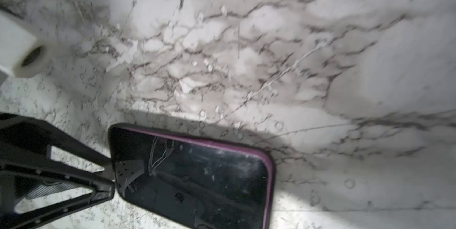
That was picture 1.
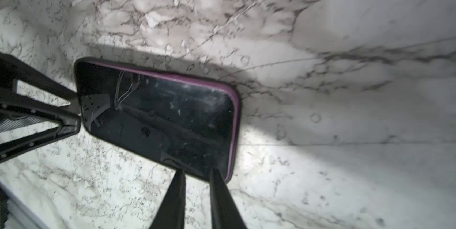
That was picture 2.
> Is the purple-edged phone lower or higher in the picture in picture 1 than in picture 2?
lower
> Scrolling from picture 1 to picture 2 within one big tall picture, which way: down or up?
down
